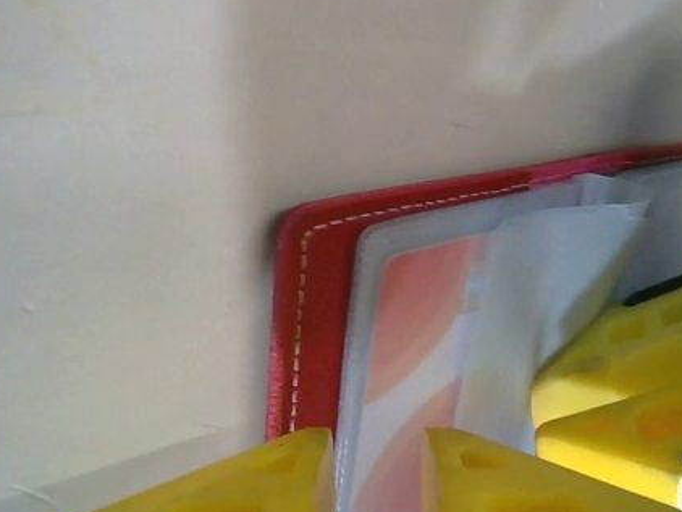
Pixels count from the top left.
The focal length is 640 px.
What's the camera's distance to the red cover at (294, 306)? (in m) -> 0.095
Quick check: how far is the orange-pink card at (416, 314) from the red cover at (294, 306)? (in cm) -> 2.8
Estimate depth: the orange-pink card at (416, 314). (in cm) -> 11.4
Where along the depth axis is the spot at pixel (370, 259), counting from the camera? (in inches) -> 4.0
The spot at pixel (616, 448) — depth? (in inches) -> 4.8
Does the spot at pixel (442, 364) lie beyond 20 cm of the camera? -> No
